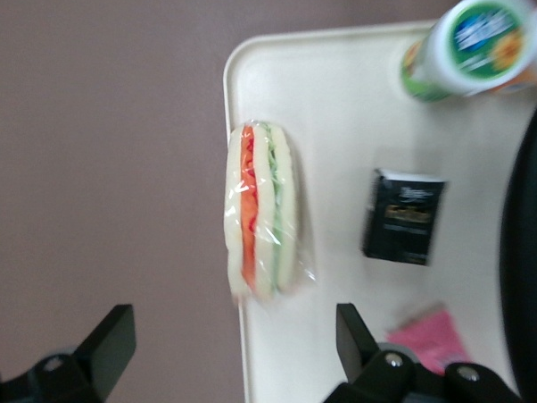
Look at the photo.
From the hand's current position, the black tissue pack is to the right.
